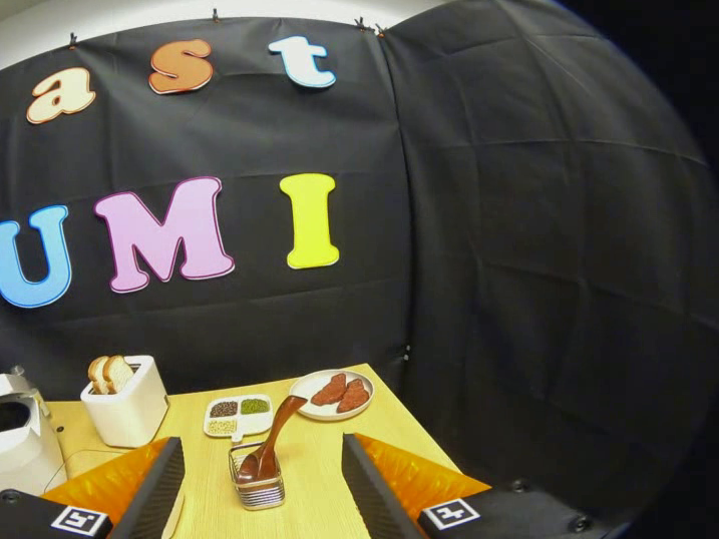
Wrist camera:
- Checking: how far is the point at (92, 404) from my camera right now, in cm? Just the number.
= 40.9
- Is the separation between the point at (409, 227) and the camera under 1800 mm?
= Yes.
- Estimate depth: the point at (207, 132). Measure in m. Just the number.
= 0.769
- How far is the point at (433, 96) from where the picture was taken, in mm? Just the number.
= 916
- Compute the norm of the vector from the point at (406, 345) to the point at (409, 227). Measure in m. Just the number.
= 0.461
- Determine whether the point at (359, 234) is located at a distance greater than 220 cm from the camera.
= No.
